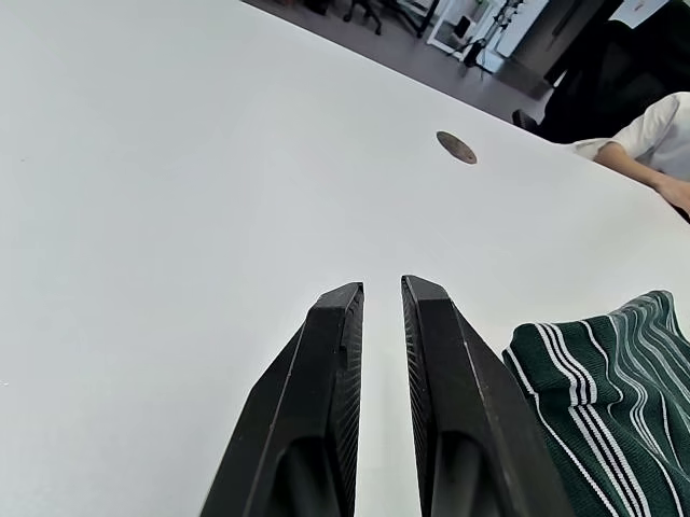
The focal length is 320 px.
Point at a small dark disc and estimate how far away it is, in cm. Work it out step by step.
Location: (457, 148)
Endpoints: (438, 131), (474, 163)
Apparent size = √((474 - 438)² + (163 - 131)²) = 48 px
True size ≈ 6.0 cm
Distance from the camera = focal length × true size / apparent size = 320 × 6.0 / 48 = 40.0 cm
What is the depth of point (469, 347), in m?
0.065
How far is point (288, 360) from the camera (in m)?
0.064
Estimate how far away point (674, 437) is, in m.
0.209
